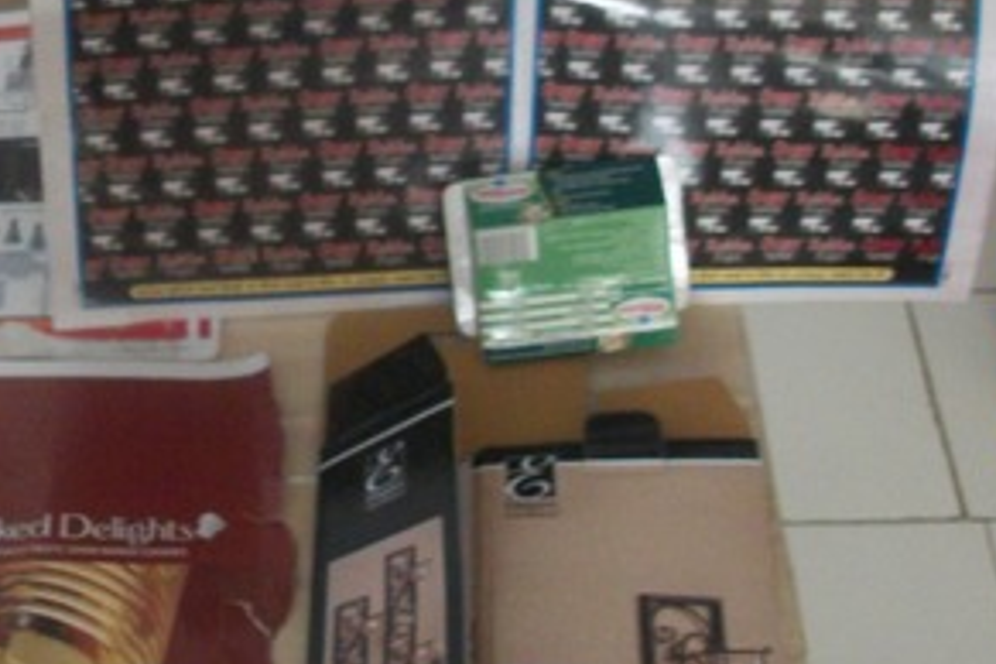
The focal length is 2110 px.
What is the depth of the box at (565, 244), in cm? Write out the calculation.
Edge pixels: (446, 253), (687, 253)
Actual size: about 13.3 cm
Size in pixels = 687 - 446 = 241 px
Depth = focal length * actual size / size in pixels = 2110 * 13.3 / 241 = 116.4 cm
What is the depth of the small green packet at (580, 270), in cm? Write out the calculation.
Edge pixels: (447, 259), (689, 259)
Actual size: about 13.3 cm
Size in pixels = 689 - 447 = 242 px
Depth = focal length * actual size / size in pixels = 2110 * 13.3 / 242 = 116.0 cm
